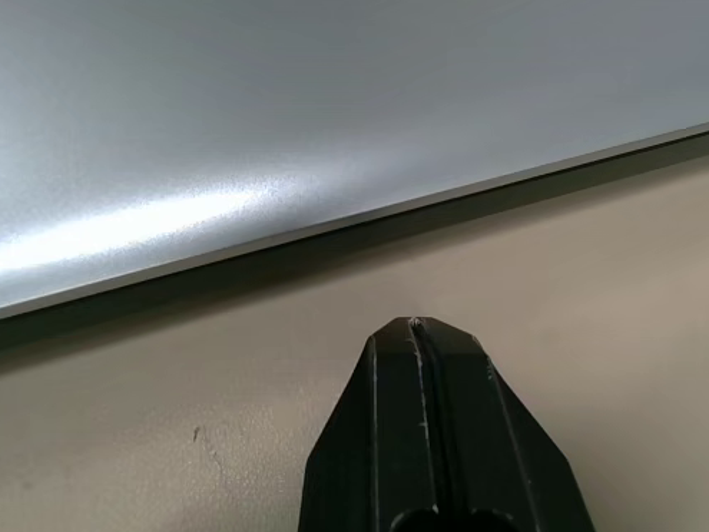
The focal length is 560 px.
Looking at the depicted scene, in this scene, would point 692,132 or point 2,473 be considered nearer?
point 2,473

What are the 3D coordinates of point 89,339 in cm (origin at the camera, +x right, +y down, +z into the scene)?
(-4.3, 1.2, 9.1)

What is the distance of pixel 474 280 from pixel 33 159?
2.88 inches

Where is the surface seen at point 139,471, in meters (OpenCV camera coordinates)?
(-0.033, 0.031, 0.085)

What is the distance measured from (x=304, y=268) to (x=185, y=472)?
3.6 cm

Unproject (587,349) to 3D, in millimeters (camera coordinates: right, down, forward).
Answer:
(42, 15, 99)

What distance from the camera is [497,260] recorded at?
10.3cm

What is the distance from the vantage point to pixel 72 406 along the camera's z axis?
0.281 feet

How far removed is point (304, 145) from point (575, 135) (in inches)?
1.90

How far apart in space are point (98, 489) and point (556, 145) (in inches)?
3.59

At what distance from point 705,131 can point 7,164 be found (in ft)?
0.411

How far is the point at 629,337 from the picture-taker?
0.102 metres

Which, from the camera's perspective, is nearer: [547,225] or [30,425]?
[30,425]

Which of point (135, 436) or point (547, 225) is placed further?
point (547, 225)

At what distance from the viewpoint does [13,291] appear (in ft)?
0.254

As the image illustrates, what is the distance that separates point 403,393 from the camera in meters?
0.059

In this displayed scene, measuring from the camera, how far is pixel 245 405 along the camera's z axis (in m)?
0.086

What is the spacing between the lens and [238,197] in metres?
0.085

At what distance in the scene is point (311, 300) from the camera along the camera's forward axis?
0.091 meters

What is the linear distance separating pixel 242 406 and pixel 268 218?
2.9cm

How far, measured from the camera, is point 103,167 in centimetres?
8.4
